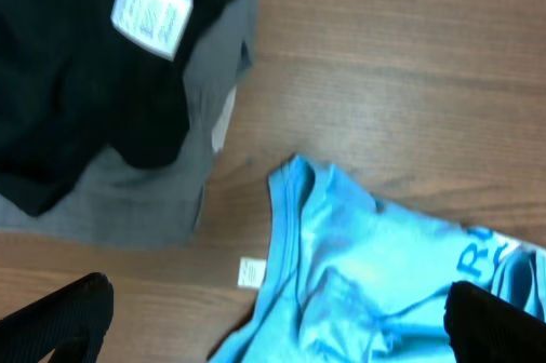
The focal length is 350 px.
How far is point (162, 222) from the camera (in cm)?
24.2
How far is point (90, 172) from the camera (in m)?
0.223
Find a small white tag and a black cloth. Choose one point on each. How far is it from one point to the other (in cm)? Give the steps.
Small white tag: pixel (151, 11), depth ≈ 14.2 cm
Black cloth: pixel (53, 91), depth ≈ 16.2 cm
Gap across the image ≈ 6.0 cm
Depth gap = 16.2 − 14.2 = 2.0 cm
Distance = √(gap across the image² + depth gap²) = √(6.0² + 2.0²) = 6.3 cm
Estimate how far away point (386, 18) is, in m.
0.301
